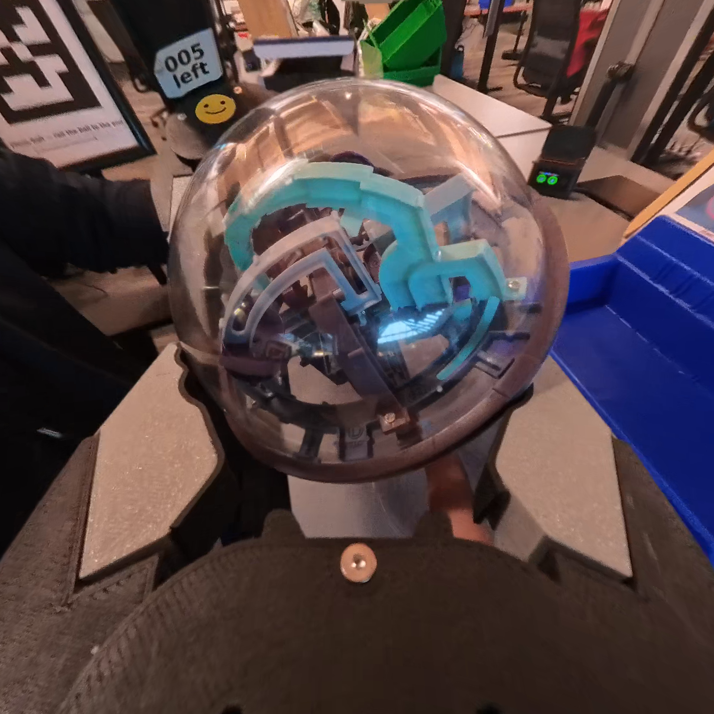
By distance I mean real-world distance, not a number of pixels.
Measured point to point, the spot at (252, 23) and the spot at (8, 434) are 2.099 m apart.
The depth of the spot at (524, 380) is 0.089 m.
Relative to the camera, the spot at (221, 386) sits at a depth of 0.101 m.
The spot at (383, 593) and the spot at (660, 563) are 0.051 m apart.
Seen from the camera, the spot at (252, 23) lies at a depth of 1.462 m.
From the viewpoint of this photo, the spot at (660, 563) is 0.054 m away.
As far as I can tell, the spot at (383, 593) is 0.046 m from the camera.
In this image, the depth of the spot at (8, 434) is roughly 0.238 m.
